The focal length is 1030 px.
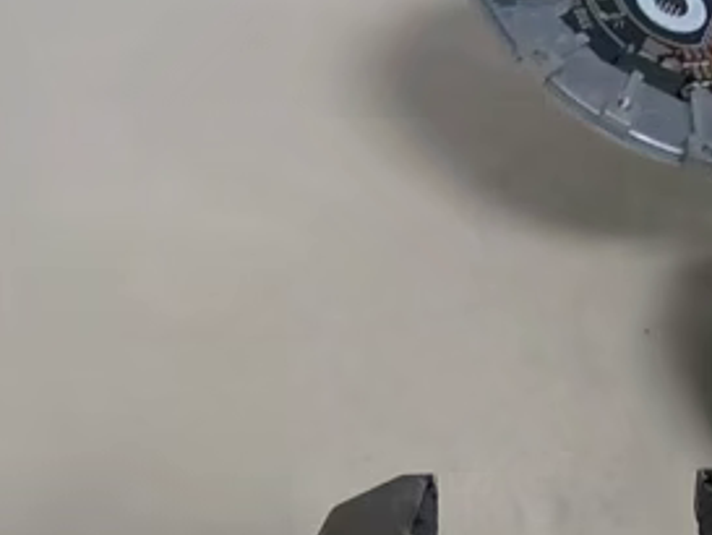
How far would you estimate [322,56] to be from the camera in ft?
0.794

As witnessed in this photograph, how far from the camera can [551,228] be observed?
20.9cm

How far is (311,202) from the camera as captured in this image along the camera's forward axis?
0.205m

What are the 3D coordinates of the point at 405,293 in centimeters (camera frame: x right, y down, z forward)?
(0.9, 0.5, 18.9)

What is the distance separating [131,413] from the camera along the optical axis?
6.42 inches

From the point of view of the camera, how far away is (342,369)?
174 millimetres

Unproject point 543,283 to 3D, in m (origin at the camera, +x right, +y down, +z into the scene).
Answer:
(0.036, 0.003, 0.196)

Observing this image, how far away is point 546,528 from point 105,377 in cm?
7.4

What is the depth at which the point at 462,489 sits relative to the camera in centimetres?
15.9

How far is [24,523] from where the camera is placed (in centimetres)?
14.6

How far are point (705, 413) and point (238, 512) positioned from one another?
0.084 meters

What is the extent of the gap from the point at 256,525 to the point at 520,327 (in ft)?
0.208

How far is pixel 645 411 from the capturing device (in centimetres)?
17.6

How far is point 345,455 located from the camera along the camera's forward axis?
16.1 cm

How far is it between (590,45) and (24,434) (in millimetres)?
121

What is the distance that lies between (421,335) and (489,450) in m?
0.027

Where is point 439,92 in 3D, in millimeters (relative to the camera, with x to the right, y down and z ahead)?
(19, -39, 239)

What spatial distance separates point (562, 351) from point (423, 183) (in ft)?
0.163

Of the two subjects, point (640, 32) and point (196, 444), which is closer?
point (196, 444)
